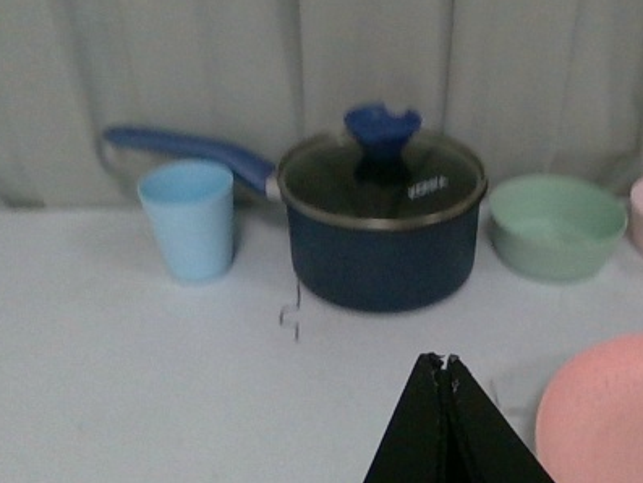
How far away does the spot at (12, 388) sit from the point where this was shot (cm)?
~48 centimeters
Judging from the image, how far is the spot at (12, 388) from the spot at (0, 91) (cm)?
~26 centimeters
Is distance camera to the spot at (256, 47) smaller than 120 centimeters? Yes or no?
yes
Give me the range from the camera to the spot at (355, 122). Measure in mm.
~501 millimeters
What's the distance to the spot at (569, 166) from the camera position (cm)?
~62 centimeters
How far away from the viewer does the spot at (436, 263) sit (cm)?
~50 centimeters
